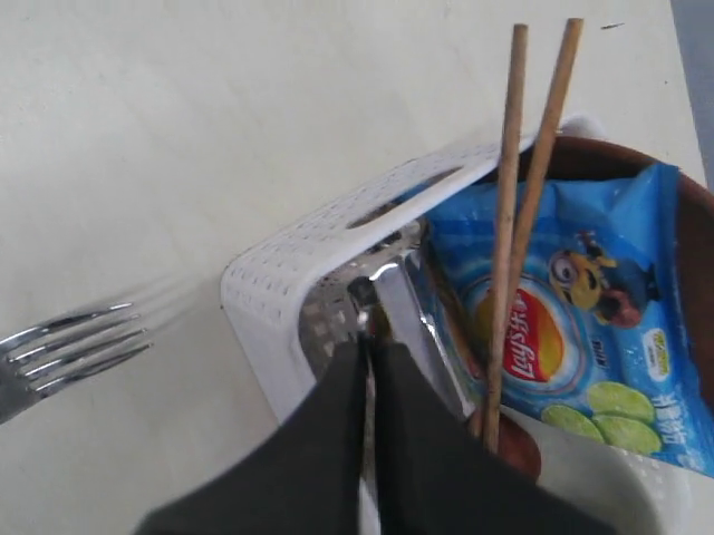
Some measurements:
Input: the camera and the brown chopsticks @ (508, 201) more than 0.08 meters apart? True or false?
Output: True.
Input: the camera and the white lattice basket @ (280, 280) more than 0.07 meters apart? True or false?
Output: True.
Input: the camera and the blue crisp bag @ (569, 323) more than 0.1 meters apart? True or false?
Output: True.
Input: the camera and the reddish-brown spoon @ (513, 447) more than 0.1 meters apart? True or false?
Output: True.
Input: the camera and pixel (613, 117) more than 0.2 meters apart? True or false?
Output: True.
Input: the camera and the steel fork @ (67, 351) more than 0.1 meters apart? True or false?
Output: True.
